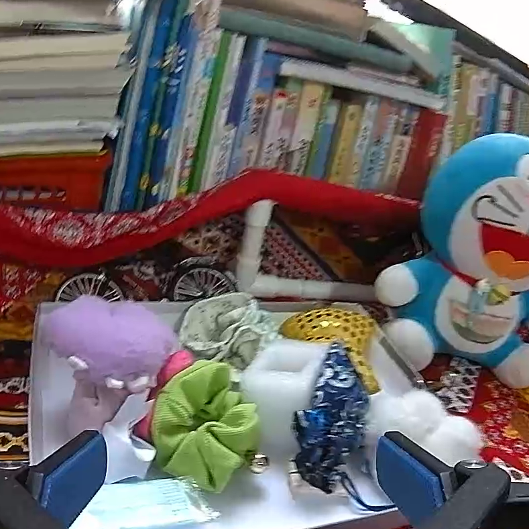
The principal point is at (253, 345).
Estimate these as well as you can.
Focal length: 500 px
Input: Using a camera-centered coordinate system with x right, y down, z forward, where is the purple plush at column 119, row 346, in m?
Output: (-0.075, 0.017, 0.293)
